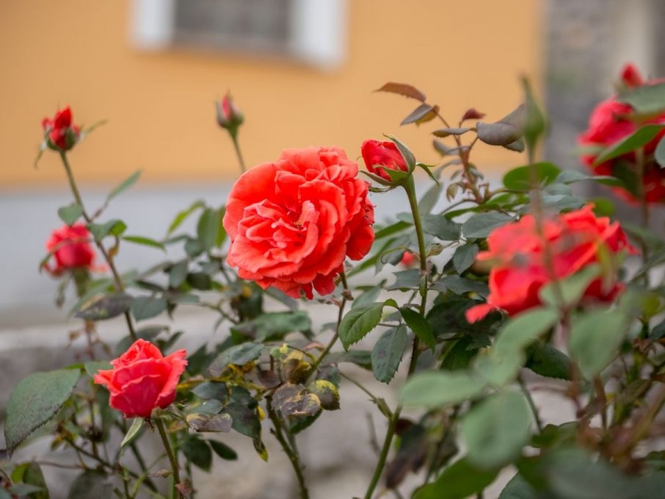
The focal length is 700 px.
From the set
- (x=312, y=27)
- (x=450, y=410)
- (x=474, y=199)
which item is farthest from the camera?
(x=312, y=27)

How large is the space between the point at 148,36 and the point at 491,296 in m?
3.24

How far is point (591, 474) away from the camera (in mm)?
307

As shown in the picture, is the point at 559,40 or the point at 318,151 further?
the point at 559,40

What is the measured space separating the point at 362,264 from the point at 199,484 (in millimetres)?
519

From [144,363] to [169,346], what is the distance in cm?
28

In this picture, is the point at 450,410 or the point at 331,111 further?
the point at 331,111

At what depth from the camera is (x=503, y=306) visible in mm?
380

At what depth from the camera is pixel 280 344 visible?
1.95 feet

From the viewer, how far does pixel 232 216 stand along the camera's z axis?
0.53 metres

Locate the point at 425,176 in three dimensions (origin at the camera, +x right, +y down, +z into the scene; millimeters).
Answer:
(350, -277, 2661)

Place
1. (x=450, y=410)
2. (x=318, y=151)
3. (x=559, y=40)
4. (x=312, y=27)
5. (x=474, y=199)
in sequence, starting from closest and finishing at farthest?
(x=318, y=151)
(x=474, y=199)
(x=450, y=410)
(x=312, y=27)
(x=559, y=40)

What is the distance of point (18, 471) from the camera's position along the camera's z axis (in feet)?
2.05

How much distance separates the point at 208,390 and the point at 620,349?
38 cm

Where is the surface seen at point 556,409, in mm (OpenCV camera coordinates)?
(350, 250, 1107)

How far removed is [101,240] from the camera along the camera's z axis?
68 centimetres

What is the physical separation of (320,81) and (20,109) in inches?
56.6

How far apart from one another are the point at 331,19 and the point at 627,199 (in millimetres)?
2911

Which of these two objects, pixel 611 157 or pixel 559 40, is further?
pixel 559 40

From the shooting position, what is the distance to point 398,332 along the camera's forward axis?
0.54 m

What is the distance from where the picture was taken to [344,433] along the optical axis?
1.17m

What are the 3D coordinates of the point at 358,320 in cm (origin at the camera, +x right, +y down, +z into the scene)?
(2, 5, 52)

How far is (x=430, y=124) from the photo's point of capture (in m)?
2.62
